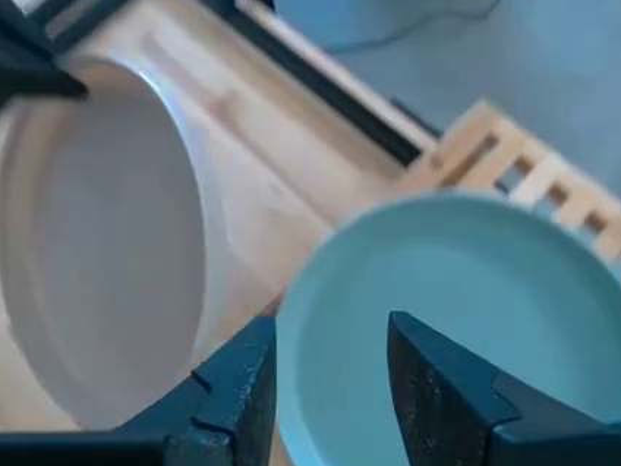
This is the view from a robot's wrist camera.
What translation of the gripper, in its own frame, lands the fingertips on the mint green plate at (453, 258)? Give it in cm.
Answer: right: 8.1 centimeters, down: 4.0 centimeters, forward: 15.2 centimeters
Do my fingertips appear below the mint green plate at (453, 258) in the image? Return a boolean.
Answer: true
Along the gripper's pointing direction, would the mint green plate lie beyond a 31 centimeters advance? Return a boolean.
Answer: false
